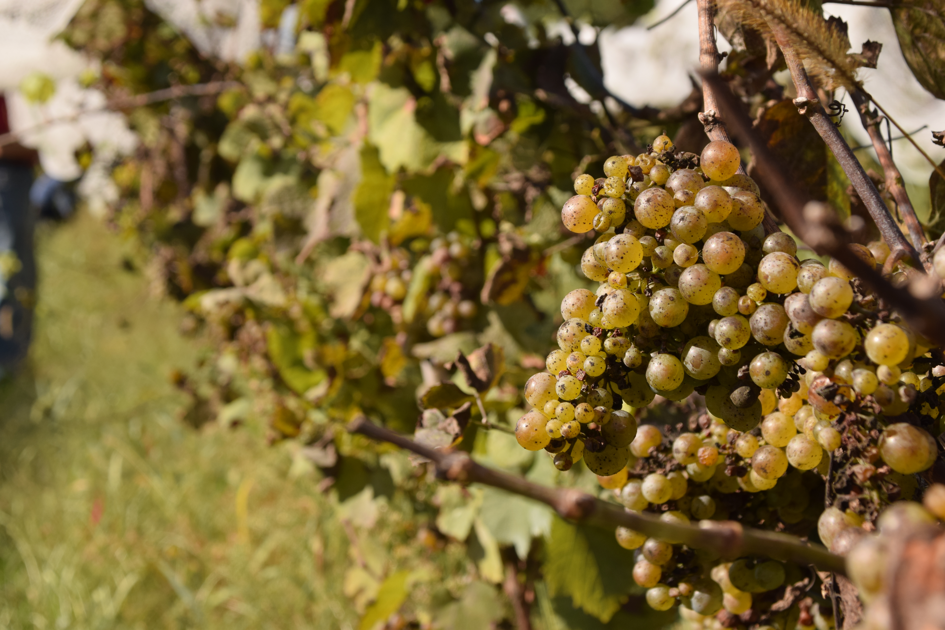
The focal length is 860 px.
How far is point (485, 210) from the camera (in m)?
0.53
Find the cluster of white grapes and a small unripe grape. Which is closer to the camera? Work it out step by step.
Cluster of white grapes: at (427, 282), depth: about 51.2 cm
Small unripe grape: at (907, 448), depth: about 20.5 cm
Comparison: 20.5 < 51.2
Answer: small unripe grape
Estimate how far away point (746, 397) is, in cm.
22.6
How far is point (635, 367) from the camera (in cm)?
23.8
